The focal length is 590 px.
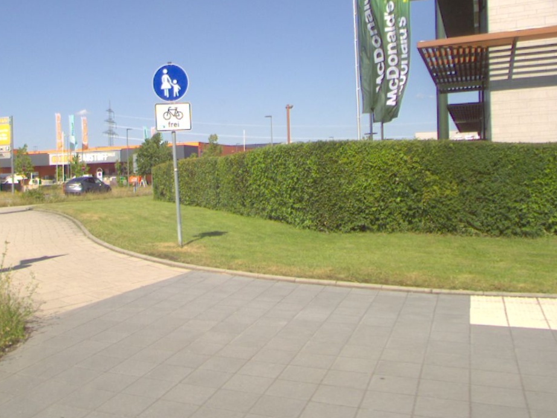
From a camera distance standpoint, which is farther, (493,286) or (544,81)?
(544,81)

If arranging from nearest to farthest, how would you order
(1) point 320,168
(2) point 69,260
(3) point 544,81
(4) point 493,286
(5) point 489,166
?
(4) point 493,286
(2) point 69,260
(5) point 489,166
(1) point 320,168
(3) point 544,81

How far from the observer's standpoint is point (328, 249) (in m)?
9.60

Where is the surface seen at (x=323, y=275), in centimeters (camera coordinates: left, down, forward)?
(-51, 77, 742)

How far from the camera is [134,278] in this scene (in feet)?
24.7

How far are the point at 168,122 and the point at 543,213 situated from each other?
610 centimetres

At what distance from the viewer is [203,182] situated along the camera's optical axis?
1886 centimetres

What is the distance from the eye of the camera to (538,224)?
33.7 feet

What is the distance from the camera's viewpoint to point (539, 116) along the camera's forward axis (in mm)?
15566

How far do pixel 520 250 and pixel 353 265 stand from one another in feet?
8.79

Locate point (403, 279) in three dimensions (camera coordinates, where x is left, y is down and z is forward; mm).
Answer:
(-1384, 768, 7152)

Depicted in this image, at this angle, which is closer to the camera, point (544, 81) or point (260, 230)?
point (260, 230)

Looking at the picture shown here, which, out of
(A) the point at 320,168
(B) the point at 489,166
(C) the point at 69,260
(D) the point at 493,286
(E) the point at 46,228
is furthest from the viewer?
(E) the point at 46,228

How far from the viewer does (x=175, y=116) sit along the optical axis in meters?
9.40

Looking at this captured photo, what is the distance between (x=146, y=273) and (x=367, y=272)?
283 centimetres

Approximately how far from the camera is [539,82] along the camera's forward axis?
50.9ft

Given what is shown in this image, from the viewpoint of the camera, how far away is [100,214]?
53.7ft

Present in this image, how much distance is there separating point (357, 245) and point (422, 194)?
1.75 meters

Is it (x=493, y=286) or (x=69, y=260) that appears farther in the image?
(x=69, y=260)

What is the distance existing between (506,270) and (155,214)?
1086cm

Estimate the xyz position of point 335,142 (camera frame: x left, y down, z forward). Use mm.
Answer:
(-1047, -1216, 11521)

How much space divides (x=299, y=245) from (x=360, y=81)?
15.1 meters

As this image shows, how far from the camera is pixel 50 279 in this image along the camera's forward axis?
739 cm
